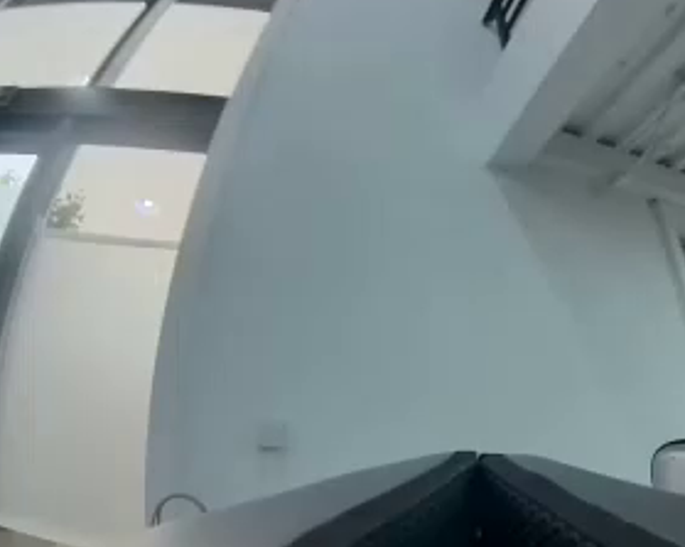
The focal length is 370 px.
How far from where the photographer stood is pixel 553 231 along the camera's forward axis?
1.500m

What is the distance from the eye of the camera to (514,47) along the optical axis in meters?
1.356

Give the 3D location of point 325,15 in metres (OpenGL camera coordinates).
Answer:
(-0.180, 1.432, -1.911)

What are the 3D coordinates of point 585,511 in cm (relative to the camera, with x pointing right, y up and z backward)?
(4.6, -5.1, -5.7)

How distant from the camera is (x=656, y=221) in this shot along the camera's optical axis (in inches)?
64.27

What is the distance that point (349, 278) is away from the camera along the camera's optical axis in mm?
1331

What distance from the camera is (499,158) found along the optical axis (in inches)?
61.42

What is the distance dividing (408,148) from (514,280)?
0.746 metres

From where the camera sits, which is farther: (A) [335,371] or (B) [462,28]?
(B) [462,28]

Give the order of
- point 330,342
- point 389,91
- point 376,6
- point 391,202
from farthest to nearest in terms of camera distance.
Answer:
point 376,6 → point 389,91 → point 391,202 → point 330,342

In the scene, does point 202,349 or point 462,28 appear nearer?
point 202,349

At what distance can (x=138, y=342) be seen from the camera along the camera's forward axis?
1506mm

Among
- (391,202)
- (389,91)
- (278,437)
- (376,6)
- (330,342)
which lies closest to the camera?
(278,437)

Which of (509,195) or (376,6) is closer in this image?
(509,195)

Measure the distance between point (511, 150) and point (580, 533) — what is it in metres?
1.728

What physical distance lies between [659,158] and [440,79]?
1449mm

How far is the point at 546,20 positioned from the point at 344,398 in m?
1.554

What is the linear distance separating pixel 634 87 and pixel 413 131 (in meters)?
1.131

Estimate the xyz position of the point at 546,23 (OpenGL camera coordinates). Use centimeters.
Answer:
(69.9, 97.5, -109.5)

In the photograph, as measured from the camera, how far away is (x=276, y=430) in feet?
3.680

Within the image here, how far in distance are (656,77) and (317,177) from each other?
1.658 metres

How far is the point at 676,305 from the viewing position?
141.6 cm

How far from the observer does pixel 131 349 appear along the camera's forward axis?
1495 millimetres
